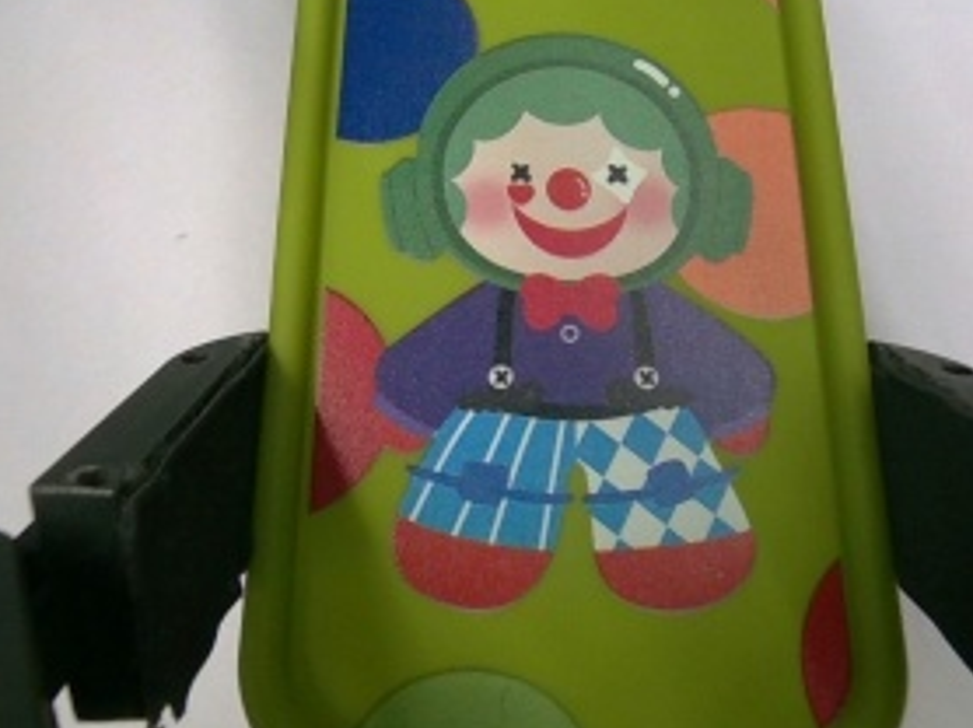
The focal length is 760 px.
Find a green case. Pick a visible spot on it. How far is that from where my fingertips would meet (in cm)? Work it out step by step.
Where the fingertips would meet: at (546, 366), depth ≈ 11.2 cm
Green case: at (572, 558), depth ≈ 7.7 cm
Ahead = object depth - fingertip depth = 7.7 - 11.2 = -3.5 cm
Right of the fingertips ≈ 0.0 cm
Down from the fingertips ≈ 1.7 cm
Total distance = √(ahead² + right² + down²) = √((-3.5)² + 0.0² + 1.7²) = 3.9 cm
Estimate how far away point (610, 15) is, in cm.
9.6
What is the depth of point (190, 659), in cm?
6.8
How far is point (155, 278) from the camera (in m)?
0.165
